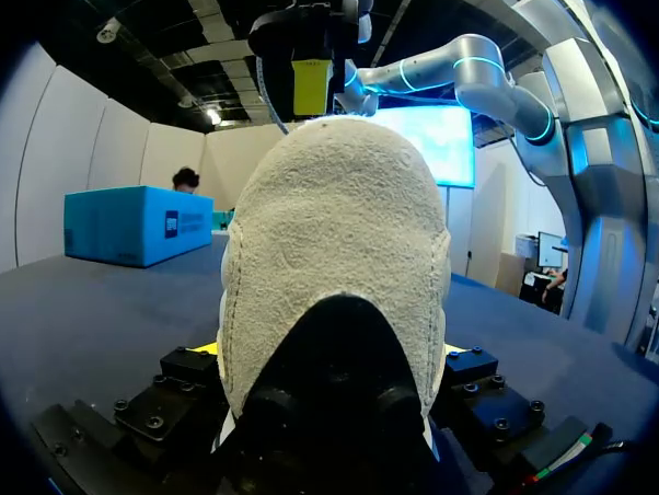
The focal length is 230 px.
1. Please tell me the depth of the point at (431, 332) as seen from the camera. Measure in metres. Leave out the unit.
0.05
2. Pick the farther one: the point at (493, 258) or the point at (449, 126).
point at (493, 258)
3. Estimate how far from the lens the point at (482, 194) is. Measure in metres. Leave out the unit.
2.39
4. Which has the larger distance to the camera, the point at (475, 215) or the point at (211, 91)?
point at (211, 91)
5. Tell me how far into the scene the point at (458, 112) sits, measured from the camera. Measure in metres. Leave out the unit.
1.31
